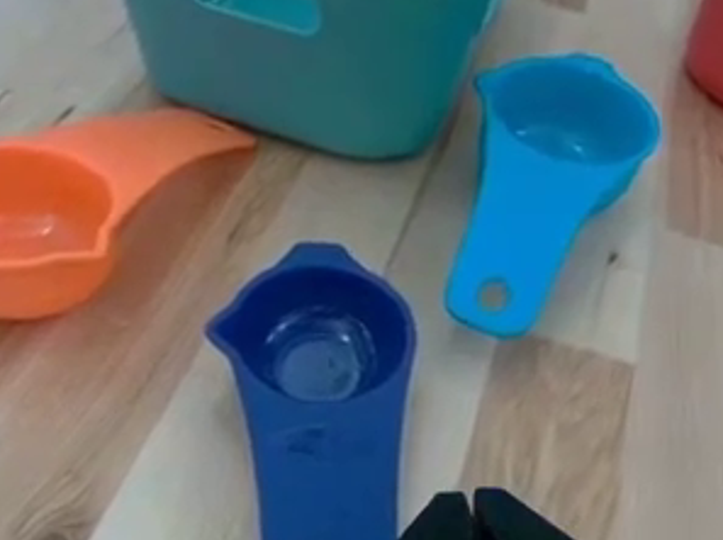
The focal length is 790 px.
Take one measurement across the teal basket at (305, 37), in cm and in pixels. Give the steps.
Actual span ≈ 12.1 cm
Opposite edges: (142, 49), (473, 49)
Span in pixels = 473 - 142 = 331 px
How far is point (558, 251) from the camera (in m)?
0.24
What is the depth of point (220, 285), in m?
0.26
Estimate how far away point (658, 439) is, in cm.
24.5
